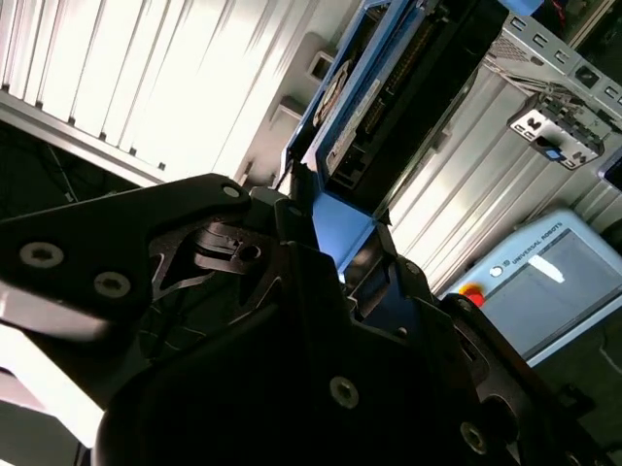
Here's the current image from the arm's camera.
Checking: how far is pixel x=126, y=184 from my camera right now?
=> 1.385 m.
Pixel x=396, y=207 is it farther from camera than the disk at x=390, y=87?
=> Yes.
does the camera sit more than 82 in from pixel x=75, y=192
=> No.
